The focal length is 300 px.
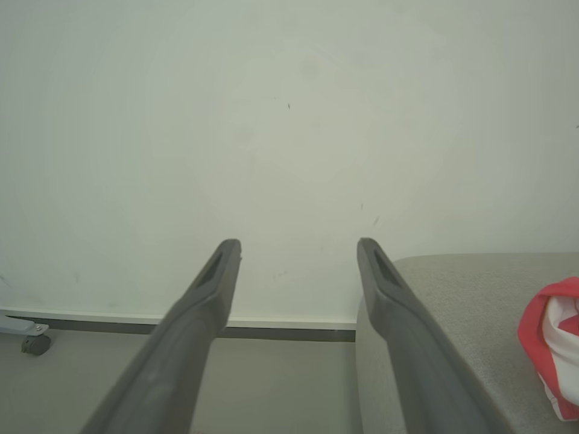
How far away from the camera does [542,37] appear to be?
468mm

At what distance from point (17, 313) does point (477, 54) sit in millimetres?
1288

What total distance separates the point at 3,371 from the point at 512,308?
1.11 metres

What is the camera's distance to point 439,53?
507mm

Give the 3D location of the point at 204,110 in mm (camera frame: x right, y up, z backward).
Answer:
(-165, 207, -606)

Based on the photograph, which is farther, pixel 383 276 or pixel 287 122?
pixel 287 122

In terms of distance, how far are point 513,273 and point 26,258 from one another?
1.09 meters

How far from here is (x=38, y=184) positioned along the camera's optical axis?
2.348ft

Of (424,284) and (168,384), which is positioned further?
(424,284)

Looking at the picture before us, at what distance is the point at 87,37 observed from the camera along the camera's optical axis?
0.59 metres

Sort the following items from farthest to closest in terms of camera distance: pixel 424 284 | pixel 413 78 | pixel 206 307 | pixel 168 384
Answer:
1. pixel 413 78
2. pixel 424 284
3. pixel 206 307
4. pixel 168 384

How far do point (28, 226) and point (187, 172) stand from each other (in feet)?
1.53

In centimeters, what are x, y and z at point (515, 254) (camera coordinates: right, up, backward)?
(37.2, -6.0, -45.1)

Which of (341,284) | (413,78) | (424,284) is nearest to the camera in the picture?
(424,284)

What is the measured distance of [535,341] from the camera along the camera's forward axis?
212 mm

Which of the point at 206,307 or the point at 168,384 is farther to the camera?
the point at 206,307

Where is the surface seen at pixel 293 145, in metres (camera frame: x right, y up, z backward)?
(0.009, 0.141, -0.601)

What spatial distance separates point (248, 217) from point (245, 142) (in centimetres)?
16.0

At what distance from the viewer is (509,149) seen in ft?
1.75

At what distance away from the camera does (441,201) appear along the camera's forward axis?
1.922 feet

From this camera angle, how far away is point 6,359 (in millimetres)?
765

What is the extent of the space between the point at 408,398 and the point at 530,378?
28.0 centimetres

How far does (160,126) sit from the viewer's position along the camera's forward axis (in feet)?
2.06
